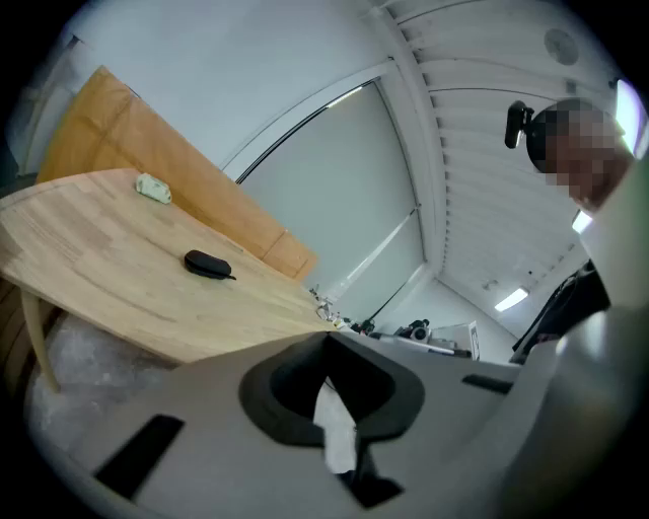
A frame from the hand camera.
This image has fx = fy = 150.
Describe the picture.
A tilted wide-angle view of a white room shows a table with a black case and a small pale green-and-white item on it, a person with a blurred face at the right, and a grey surface with a black-rimmed opening in front.
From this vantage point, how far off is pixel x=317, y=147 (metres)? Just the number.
1.01
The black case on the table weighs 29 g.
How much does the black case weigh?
The black case weighs 29 g.
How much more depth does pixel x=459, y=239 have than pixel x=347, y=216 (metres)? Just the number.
0.78
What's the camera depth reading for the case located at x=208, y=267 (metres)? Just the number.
0.39
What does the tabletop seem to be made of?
It seems to be made of wood.
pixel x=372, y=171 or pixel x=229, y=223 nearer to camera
pixel x=229, y=223
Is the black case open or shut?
Shut
